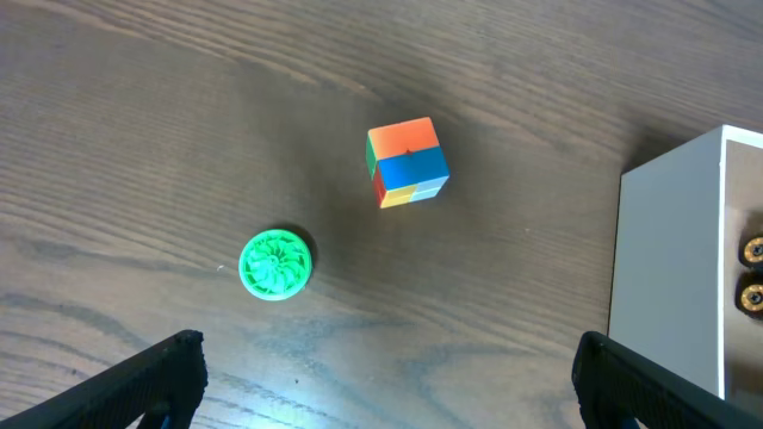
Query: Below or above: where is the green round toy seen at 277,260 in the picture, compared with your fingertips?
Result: above
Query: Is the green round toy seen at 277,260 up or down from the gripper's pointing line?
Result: down
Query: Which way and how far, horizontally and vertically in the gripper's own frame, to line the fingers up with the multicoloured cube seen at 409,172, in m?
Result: right: 0.018 / down: 0.023
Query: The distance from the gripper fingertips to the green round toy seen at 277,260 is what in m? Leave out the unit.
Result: 0.200
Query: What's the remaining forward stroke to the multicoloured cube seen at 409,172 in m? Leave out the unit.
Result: 0.195
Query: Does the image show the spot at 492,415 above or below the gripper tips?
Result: below
